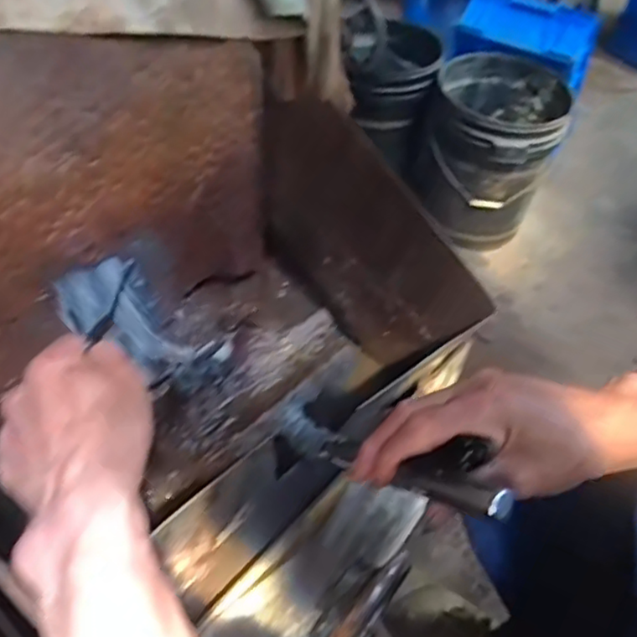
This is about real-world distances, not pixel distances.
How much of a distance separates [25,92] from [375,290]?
34.3cm

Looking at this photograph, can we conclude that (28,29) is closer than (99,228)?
Yes

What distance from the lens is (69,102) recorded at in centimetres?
47.6

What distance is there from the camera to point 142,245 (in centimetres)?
60.1

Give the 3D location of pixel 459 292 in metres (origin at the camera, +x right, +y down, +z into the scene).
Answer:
(0.122, -0.023, 0.557)

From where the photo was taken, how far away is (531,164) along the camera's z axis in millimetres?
1587

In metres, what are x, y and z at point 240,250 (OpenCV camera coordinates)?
(-0.089, -0.079, 0.743)

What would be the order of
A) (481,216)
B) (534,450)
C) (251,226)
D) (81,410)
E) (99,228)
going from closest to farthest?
(81,410), (534,450), (99,228), (251,226), (481,216)

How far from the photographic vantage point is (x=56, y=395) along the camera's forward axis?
33.6 centimetres

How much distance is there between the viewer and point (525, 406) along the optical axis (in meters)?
0.37

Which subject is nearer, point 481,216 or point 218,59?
point 218,59

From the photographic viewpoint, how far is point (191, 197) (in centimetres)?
63.8

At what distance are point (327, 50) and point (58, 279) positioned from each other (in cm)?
41.7

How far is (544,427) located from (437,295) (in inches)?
9.13

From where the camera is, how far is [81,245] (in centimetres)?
51.6

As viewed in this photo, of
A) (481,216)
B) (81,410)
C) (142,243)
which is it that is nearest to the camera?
(81,410)

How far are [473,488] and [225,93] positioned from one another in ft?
1.41

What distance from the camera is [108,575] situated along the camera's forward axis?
269mm

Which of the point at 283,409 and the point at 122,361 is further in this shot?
the point at 283,409

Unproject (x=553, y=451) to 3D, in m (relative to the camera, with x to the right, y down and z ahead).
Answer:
(0.132, 0.074, 0.362)

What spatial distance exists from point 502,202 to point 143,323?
1.49 meters

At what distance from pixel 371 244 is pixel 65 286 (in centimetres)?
27.2

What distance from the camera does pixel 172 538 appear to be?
0.40m
